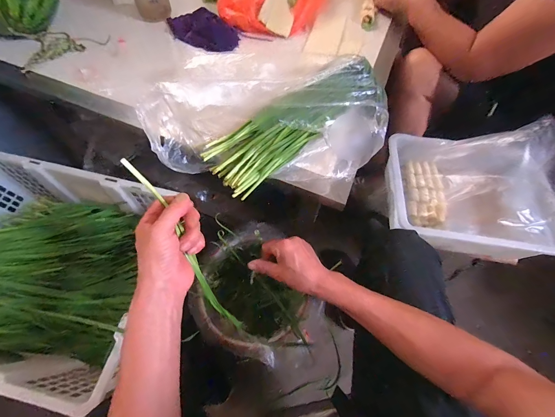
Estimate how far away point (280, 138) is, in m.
0.44
